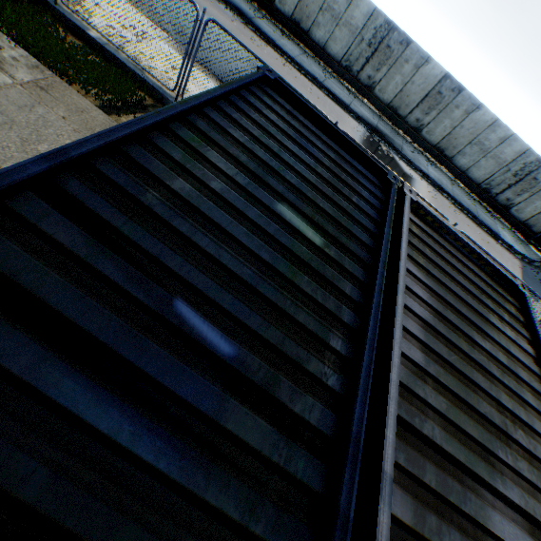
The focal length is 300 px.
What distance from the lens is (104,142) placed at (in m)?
2.00

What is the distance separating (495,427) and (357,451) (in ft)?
6.13

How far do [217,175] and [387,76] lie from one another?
18.9m

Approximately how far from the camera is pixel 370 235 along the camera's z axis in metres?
3.53

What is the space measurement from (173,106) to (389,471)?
3.15 meters

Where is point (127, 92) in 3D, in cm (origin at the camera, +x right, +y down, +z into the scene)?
(-358, -445, 743)

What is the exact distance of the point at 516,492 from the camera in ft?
8.16

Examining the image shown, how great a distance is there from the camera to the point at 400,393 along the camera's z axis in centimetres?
242

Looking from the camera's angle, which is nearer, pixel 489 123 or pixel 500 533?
pixel 500 533

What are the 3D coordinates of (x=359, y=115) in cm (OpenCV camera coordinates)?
(466, -815, 1612)

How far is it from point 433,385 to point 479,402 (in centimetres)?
59

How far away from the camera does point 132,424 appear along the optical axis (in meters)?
1.36

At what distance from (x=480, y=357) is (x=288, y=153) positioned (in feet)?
10.0

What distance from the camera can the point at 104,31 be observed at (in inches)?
316

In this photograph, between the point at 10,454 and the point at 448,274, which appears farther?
the point at 448,274

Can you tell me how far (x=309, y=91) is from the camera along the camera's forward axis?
14658 mm

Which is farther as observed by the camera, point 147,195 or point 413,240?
point 413,240

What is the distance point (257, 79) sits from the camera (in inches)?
157

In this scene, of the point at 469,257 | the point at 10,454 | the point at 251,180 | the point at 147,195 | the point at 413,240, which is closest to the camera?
the point at 10,454

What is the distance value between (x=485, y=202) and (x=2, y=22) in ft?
75.9

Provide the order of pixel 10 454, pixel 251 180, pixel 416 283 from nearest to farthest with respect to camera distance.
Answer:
pixel 10 454
pixel 251 180
pixel 416 283

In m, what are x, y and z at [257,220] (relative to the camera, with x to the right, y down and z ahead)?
(-0.12, -0.43, 2.59)

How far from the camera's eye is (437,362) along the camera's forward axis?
2.90m
